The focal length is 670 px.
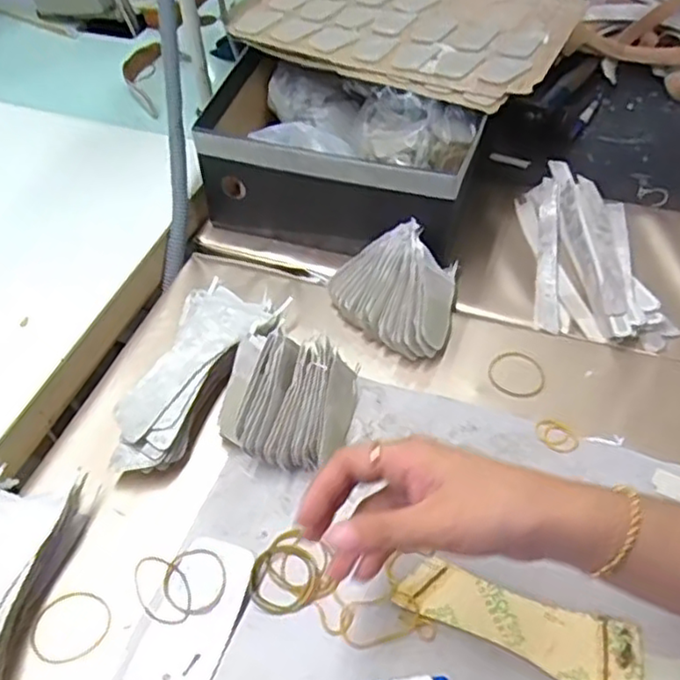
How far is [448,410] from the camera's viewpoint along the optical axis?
53.4 cm

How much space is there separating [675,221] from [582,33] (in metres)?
0.267

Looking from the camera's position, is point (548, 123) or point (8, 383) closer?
point (8, 383)

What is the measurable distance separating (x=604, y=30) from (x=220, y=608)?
0.755m

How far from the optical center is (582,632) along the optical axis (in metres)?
0.421

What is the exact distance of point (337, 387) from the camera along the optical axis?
513 millimetres

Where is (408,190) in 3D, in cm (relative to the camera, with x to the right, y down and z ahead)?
(5.7, -12.6, 56.7)

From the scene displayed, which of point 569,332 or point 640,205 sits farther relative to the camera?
point 640,205

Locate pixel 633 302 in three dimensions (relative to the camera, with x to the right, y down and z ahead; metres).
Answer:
(0.254, -0.032, 0.581)

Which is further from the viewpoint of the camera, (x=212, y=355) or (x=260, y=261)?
(x=260, y=261)

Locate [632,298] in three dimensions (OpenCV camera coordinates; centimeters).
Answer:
(25.2, -3.6, 58.0)

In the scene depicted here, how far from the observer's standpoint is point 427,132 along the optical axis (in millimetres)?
611

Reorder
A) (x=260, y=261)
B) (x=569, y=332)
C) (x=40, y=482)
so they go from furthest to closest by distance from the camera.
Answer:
(x=260, y=261), (x=569, y=332), (x=40, y=482)

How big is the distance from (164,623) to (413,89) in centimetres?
49.2

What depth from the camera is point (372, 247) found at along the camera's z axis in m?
0.606

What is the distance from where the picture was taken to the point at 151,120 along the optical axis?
0.772m

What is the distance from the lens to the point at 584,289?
60.1 centimetres

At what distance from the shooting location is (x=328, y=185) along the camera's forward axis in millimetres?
593

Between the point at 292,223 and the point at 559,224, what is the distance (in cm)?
25.8

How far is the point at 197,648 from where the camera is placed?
1.413 ft

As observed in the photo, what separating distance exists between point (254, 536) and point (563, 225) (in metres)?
0.411

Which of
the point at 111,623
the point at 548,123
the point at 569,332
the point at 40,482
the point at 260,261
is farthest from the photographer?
the point at 548,123

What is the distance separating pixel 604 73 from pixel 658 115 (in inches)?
3.08
